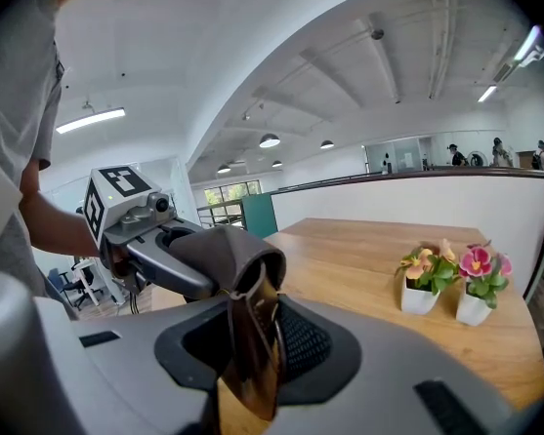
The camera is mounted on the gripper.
Pixel (287,341) lies at a distance from the handle at (252,341) of about 24mm.
Depth-wise, of pixel (143,166) and the handle at (252,341), the nearer is the handle at (252,341).
Along the camera's viewing axis, pixel (171,118) is 2692mm out.
The estimated distance from pixel (320,243) to pixel (143,166) is 3887mm.
The Euclidean distance from pixel (358,137) to pixel (192,290) measures 6353mm.
In this image, pixel (320,243) is behind pixel (306,313) by roughly 543mm.
Along the camera's viewing axis, pixel (192,290) is 103mm out.
In the depth comparison of pixel (358,137) and pixel (287,341), the closer one is pixel (287,341).
